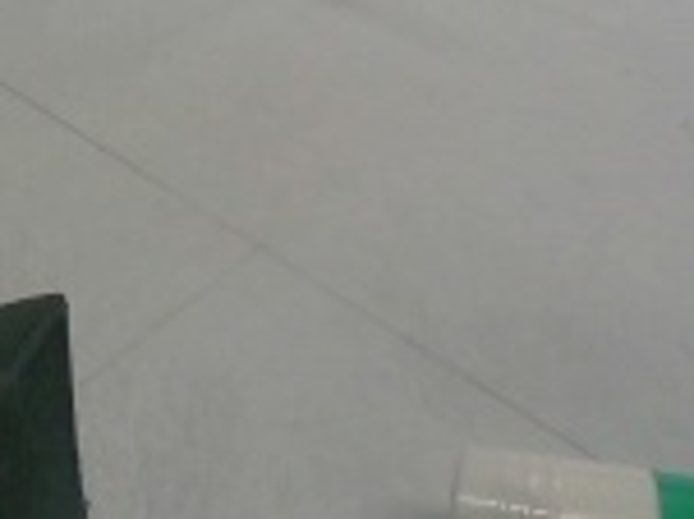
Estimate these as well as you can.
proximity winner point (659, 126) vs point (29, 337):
point (29, 337)
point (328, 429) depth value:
16.9cm
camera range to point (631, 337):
18.4cm
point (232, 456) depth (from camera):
16.5cm
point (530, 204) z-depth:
20.9cm
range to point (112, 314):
18.8cm
